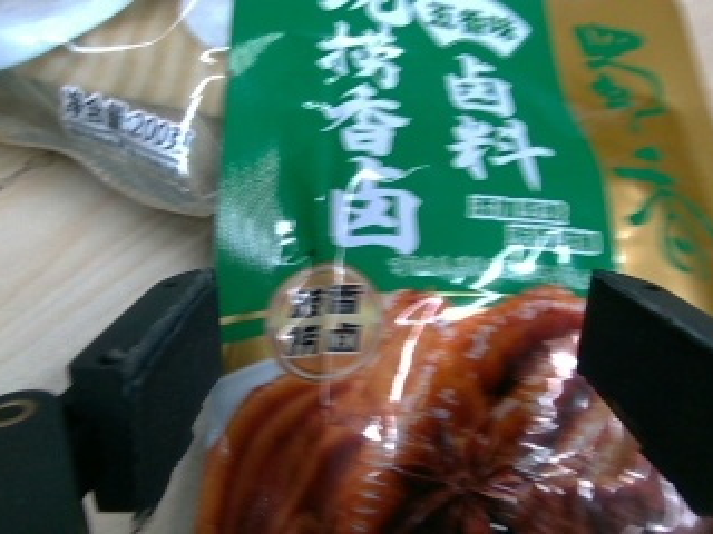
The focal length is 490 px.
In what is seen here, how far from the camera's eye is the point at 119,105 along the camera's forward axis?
0.12 meters

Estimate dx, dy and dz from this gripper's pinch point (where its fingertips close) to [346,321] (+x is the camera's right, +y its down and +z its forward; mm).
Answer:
(-13, 5, 2)

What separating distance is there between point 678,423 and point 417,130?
94mm

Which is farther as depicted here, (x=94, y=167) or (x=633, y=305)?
(x=94, y=167)

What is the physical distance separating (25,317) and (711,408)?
5.44 inches

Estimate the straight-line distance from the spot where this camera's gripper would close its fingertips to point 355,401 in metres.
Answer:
0.03

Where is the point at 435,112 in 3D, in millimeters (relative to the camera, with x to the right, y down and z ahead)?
(23, -44, 138)

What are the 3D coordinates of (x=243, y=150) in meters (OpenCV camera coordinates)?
(-0.029, -0.030, 0.125)

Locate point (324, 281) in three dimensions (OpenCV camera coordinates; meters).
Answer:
(-0.008, 0.003, 0.117)

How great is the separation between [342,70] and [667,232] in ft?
0.35

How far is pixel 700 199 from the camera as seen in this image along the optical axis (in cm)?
14.9

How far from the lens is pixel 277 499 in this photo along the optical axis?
10.3 centimetres

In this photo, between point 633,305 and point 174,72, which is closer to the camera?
point 633,305

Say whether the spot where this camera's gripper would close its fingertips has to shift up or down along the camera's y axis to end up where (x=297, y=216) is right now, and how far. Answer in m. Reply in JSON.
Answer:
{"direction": "up", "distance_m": 0.020}

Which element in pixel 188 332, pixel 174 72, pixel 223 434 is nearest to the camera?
pixel 188 332

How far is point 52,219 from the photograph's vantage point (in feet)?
0.42

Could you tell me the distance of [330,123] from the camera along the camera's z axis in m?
0.13

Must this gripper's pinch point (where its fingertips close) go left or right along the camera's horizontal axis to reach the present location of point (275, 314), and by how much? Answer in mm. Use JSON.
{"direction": "left", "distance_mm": 28}

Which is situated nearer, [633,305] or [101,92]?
[633,305]

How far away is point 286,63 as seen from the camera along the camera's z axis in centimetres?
13.5

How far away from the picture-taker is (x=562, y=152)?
142 mm

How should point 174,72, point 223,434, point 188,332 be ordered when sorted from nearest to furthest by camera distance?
point 188,332, point 223,434, point 174,72

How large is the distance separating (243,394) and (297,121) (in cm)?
7.2

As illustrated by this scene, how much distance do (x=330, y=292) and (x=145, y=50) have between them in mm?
81

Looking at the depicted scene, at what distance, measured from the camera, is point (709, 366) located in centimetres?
6.4

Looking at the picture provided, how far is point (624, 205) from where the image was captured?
143 mm

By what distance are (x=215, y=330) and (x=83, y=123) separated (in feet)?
0.24
